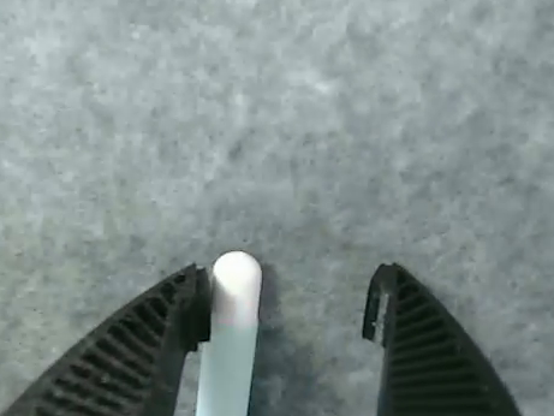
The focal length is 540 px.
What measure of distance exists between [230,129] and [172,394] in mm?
55

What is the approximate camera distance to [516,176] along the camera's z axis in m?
0.11

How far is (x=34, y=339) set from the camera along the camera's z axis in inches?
5.22

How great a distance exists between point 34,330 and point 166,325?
48 mm

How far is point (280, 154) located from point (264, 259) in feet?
0.08

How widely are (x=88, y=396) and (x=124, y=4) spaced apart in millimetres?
77

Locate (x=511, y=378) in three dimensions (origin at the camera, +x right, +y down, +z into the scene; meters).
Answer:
(0.052, 0.038, 0.124)

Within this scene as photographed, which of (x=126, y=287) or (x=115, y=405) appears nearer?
(x=115, y=405)

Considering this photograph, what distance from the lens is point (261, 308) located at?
0.410ft

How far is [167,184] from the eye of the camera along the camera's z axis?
0.394 feet

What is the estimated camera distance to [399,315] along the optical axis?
0.11 m

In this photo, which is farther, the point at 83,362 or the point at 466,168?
the point at 466,168

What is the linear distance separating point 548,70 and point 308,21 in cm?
4.7

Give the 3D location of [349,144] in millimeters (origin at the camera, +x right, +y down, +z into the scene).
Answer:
(15, -13, 115)

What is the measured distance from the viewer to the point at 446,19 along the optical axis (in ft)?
0.35

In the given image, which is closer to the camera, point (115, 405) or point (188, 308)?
point (115, 405)

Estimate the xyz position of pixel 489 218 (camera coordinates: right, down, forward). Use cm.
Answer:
(4.4, 0.2, 11.6)

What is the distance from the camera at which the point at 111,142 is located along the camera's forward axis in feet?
0.39

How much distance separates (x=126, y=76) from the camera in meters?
0.12

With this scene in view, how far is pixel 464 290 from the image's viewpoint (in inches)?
4.73
